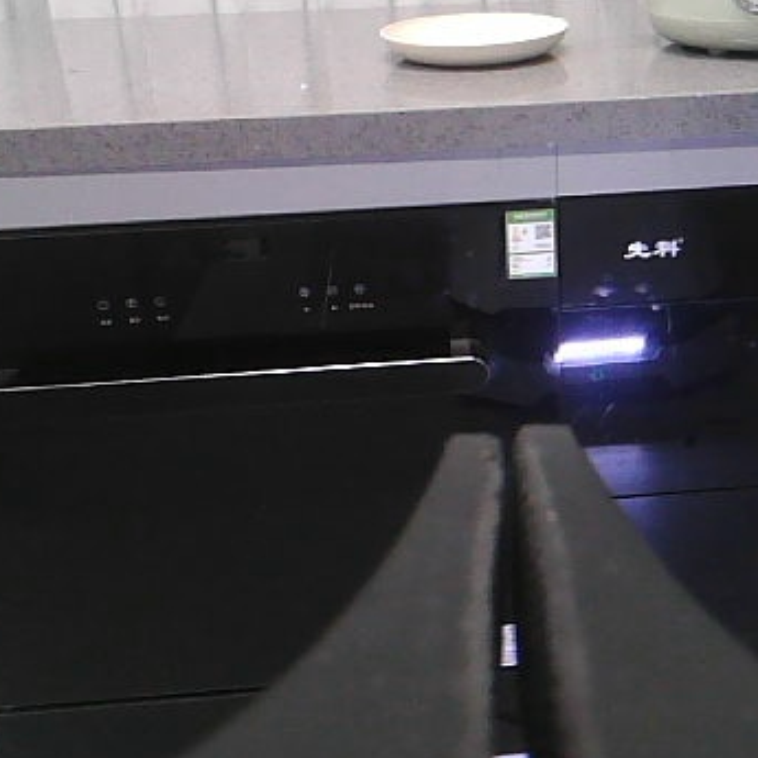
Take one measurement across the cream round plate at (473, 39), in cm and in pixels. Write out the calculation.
Actual size ≈ 17.4 cm
Opposite edges: (385, 39), (559, 39)
Apparent size = 559 - 385 = 174 px
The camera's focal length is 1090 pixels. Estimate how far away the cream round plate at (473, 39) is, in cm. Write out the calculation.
Depth = focal length × actual size / apparent size = 1090 × 17.4 / 174 = 109.0 cm
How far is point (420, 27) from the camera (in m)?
1.191
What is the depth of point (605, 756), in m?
0.062
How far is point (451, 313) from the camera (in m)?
1.000
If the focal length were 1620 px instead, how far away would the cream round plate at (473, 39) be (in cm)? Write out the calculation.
Depth = focal length × actual size / apparent size = 1620 × 17.4 / 174 = 162.0 cm
